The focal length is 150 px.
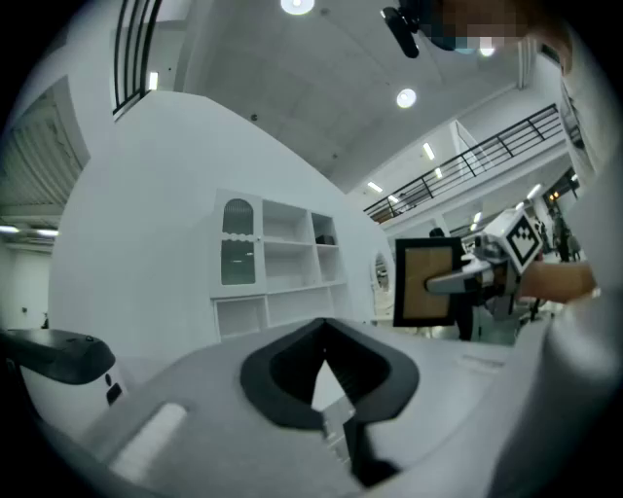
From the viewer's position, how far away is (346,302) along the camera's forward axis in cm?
136.9

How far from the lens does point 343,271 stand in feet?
4.538

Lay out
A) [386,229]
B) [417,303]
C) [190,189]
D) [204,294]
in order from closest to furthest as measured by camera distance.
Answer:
1. [417,303]
2. [204,294]
3. [190,189]
4. [386,229]

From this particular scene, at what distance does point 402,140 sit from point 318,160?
302.4 cm

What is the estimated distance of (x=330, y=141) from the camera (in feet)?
14.333

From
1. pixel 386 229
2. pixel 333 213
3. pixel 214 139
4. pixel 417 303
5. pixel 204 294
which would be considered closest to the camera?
pixel 417 303

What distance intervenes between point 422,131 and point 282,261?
19.100ft

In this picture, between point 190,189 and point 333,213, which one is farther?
point 333,213

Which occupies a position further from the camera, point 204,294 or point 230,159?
point 230,159

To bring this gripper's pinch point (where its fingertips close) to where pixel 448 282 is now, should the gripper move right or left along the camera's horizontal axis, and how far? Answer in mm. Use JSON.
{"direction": "right", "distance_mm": 188}

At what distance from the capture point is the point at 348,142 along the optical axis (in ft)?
14.648

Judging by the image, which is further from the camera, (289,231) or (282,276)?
(289,231)

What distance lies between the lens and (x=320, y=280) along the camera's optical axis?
3.894 feet

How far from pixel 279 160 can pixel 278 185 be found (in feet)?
1.567

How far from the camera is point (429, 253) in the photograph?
0.660ft

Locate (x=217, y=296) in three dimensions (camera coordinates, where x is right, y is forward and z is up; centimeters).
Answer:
(-53.7, 68.9, -26.1)

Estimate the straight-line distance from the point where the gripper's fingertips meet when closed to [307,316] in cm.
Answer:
130.0

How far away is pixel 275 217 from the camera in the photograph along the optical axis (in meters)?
1.358

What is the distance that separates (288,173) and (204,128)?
117.4 cm

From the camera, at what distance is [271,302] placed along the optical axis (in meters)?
1.124

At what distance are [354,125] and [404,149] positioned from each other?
182.6cm

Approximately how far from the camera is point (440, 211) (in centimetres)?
348.5

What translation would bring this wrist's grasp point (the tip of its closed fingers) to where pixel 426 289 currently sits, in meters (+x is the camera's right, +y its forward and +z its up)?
(0.174, 0.095, -0.015)

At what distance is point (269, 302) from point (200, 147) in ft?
5.498

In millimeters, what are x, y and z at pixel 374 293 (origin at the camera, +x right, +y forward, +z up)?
(840, 2018, -662)

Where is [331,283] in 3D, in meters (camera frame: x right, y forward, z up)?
(0.124, 1.217, -0.300)

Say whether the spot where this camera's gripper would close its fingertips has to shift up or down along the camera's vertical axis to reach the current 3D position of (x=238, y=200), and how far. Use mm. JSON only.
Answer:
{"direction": "up", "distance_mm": 389}
